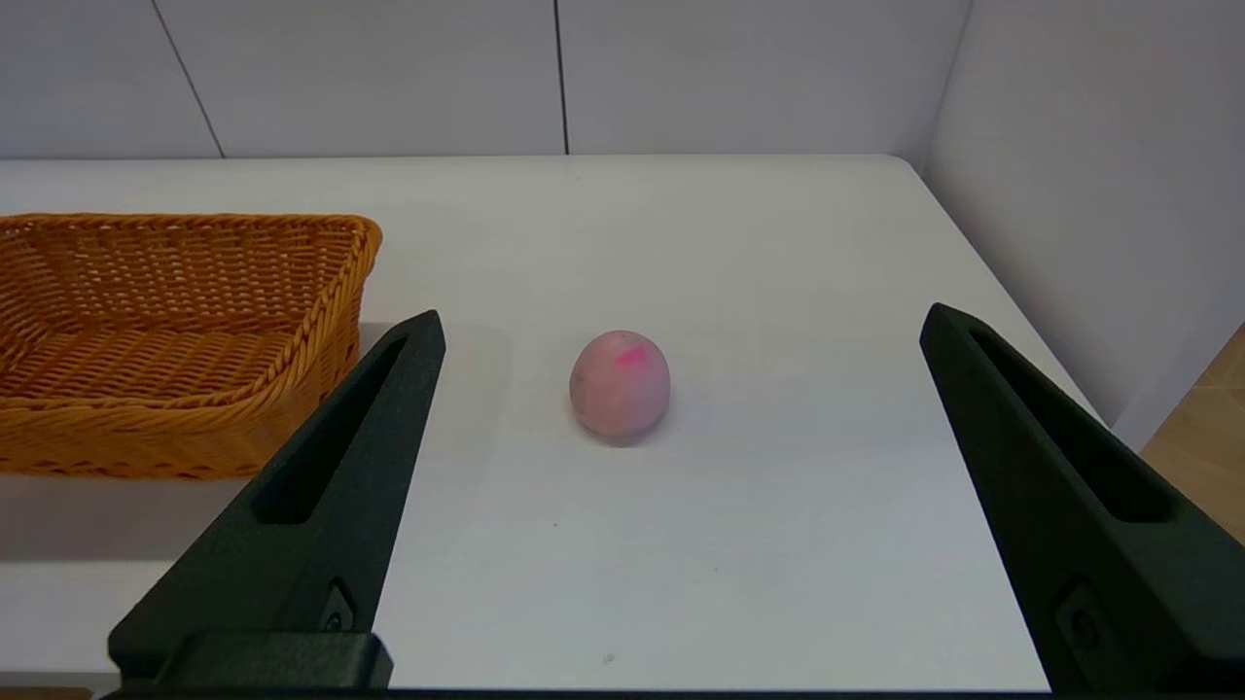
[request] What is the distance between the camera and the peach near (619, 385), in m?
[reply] Approximately 0.326 m.
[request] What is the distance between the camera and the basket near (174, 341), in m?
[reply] Approximately 0.428 m.
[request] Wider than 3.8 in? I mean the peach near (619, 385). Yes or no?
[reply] No.
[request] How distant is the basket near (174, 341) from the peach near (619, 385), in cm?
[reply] Approximately 32.4 cm.
